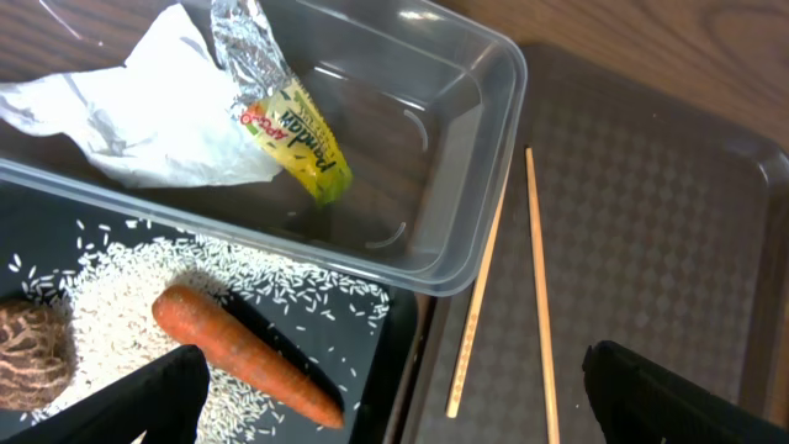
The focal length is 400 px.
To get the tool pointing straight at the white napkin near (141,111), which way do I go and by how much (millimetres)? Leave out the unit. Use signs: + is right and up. [-150, +28]
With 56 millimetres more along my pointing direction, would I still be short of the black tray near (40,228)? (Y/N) Y
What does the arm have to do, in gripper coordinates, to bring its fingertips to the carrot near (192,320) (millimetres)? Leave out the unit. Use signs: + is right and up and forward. [-113, -73, +103]
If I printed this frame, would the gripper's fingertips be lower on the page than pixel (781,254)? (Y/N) Y
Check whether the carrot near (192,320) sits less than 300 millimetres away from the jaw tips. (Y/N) Y
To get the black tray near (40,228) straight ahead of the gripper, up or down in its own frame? down
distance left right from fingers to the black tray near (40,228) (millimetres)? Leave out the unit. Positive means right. -207
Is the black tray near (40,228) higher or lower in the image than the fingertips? higher
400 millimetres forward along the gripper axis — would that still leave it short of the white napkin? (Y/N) N
